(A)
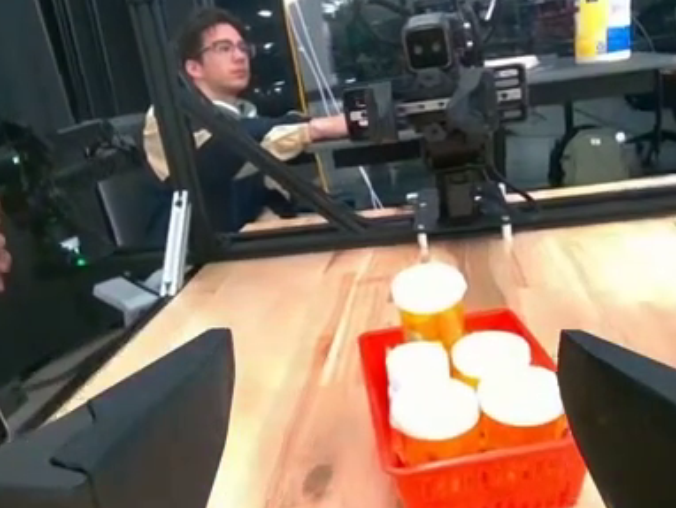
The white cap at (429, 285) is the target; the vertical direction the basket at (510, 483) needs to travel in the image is up.
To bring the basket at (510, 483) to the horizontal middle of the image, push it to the left.
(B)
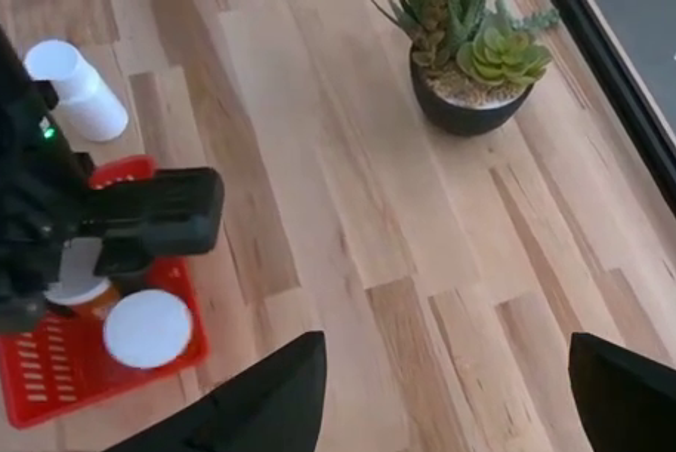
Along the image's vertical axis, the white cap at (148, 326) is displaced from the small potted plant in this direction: down.
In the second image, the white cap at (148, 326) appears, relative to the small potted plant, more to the left.
